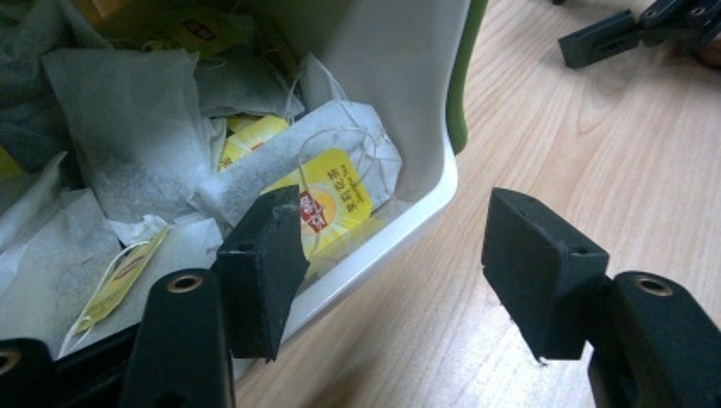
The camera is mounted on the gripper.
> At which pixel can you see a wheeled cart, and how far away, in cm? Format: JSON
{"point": null, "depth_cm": null}
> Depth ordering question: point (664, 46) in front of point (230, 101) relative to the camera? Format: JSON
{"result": false}
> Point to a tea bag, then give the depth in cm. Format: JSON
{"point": [296, 167], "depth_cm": 11.2}
